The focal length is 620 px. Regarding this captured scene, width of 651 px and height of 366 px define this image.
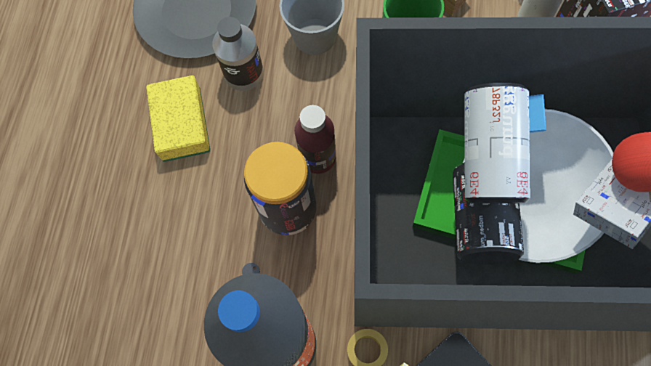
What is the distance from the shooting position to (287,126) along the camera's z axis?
2.844 ft

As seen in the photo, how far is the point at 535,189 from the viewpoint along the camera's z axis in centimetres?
79.0

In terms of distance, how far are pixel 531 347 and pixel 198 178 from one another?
48.2 cm

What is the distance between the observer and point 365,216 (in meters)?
0.59

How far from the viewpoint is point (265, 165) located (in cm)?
69.4

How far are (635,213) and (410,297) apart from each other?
0.934 ft

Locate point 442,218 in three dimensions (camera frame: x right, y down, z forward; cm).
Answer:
(15.2, 4.7, 80.7)

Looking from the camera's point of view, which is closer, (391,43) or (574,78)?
(391,43)

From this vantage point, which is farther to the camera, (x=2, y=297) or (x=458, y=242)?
(x=2, y=297)

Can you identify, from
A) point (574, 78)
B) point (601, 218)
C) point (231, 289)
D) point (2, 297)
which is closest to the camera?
point (231, 289)

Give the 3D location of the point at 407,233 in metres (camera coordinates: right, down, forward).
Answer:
(0.107, 0.066, 0.805)

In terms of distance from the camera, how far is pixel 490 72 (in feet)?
2.43

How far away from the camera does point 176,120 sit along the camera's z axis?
83.5 cm

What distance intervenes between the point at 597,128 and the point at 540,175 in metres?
0.13

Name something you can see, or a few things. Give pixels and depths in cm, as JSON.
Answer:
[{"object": "box", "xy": [615, 208], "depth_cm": 67.3}, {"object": "bottle", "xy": [316, 139], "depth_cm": 74.7}]

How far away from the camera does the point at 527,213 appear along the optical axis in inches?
31.15

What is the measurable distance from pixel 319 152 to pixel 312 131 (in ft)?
0.15

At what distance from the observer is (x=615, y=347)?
75.1 cm
